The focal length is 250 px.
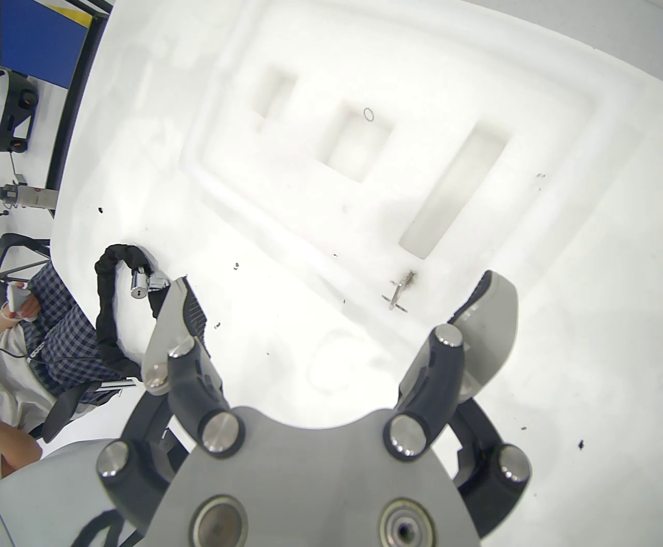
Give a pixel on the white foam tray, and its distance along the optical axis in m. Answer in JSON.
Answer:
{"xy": [570, 129], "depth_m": 0.140}

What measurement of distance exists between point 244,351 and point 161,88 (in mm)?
367

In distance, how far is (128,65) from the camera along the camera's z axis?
0.35 meters

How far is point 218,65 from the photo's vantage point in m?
0.24

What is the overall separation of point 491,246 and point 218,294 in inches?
11.25

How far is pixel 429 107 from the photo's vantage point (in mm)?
173

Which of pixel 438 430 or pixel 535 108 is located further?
pixel 535 108

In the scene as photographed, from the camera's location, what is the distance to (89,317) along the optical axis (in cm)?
43.6

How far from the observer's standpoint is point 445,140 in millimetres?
170

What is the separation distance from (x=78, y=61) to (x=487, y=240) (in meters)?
1.46

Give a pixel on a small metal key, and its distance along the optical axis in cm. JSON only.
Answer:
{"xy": [397, 293], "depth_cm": 18.2}

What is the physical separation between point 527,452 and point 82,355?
0.85m

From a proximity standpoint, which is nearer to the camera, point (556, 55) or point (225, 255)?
point (556, 55)

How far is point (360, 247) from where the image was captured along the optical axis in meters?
0.20

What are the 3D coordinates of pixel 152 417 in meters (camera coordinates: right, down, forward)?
(-0.055, 0.050, 0.075)

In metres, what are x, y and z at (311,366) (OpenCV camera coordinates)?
(-0.014, 0.110, 0.257)

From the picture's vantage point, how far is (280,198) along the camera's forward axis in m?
0.22

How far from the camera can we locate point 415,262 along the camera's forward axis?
181mm

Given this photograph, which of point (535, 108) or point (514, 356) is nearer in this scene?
point (535, 108)
